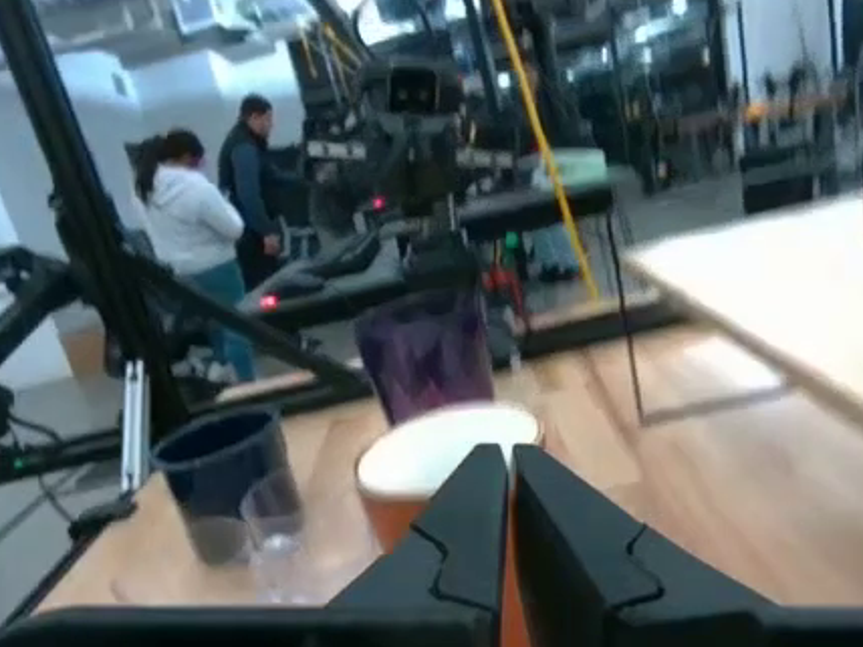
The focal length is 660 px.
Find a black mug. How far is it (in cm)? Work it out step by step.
Location: (230, 464)
Edge pixels: (181, 508), (286, 456)
Apparent size = √((286 − 181)² + (508 − 456)²) = 117 px
Real size ≈ 8.1 cm
Distance from the camera = focal length × real size / apparent size = 660 × 8.1 / 117 = 45.7 cm
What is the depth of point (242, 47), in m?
4.269
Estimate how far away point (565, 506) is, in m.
0.081
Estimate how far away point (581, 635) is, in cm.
6.9
